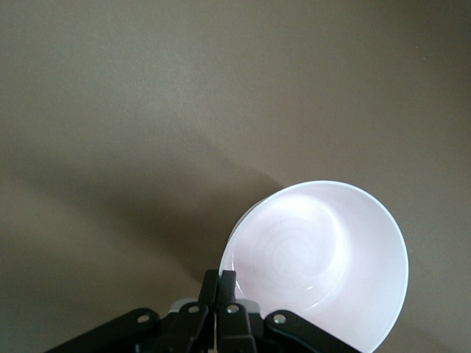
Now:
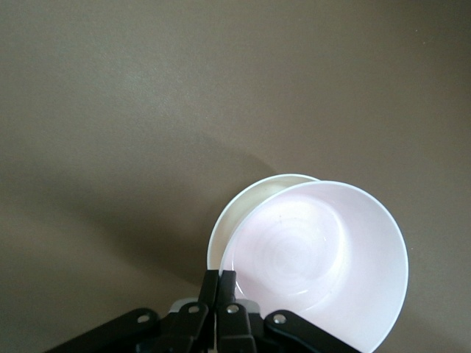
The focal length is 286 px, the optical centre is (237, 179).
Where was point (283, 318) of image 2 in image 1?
on the gripper
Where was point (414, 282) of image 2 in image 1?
[412, 281]
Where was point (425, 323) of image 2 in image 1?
[421, 320]
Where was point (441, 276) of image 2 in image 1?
[439, 275]
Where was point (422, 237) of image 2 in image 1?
[420, 238]
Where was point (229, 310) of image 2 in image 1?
on the gripper
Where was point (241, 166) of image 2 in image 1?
[241, 170]
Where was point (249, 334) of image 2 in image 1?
on the gripper
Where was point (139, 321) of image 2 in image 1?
on the gripper
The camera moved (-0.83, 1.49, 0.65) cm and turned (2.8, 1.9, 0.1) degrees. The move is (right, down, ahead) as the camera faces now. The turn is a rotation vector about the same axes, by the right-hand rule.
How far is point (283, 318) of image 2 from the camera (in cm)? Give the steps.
Match in image 1: it moves with the camera, so can't triangulate
Depth by eye ~ 10.8 cm
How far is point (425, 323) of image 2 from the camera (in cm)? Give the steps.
Match in image 1: (421, 320)
Lens distortion: small
With the camera's turn undone = (421, 320) rotated by (-2.8, -1.9, -0.1) degrees = (413, 334)
Parallax in x = 413 - 425 = -12 px
Pixels from centre = 413 - 237 = 176 px
Depth = (focal length * move right - pixels from centre * move ahead) / parallax = (286 * (-0.83) - 176 * 0.65) / (-12) = (-237.38 - 114.4) / (-12) = -351.78 / (-12) = 29.3 cm
